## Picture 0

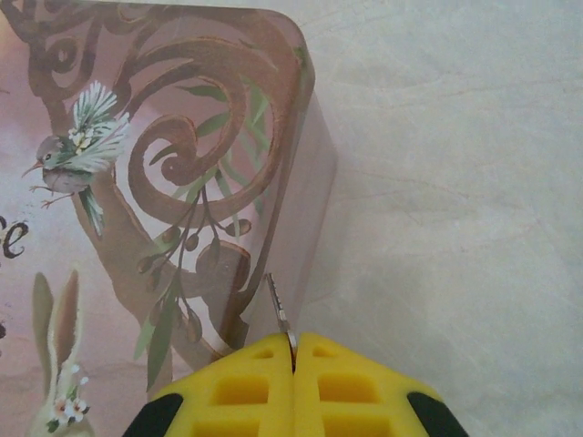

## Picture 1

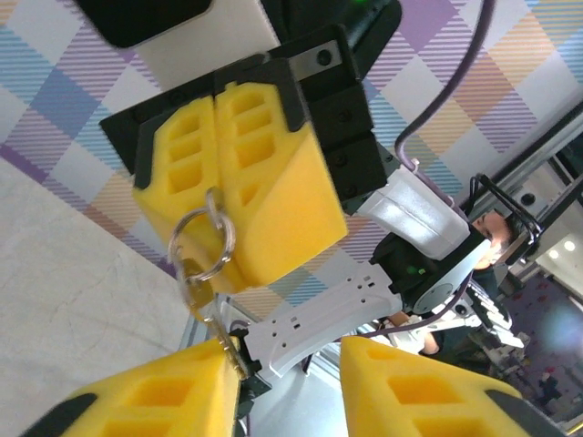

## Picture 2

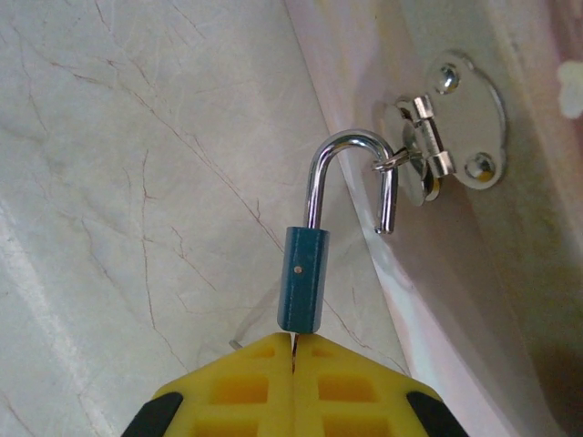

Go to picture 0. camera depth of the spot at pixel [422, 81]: 166 millimeters
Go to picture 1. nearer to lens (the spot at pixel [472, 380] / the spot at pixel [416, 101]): the spot at pixel [472, 380]
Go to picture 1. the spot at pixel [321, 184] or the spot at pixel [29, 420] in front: the spot at pixel [321, 184]
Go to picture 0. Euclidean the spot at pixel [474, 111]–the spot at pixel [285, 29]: 99 millimeters
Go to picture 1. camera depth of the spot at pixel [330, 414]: 748 millimeters
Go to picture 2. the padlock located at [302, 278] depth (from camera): 84 millimeters
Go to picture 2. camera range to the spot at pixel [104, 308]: 119 millimeters
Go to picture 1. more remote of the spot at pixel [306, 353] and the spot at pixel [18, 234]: the spot at pixel [18, 234]
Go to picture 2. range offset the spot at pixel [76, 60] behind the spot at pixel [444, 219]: 46 millimeters
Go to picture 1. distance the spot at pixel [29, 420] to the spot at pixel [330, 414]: 567 millimeters
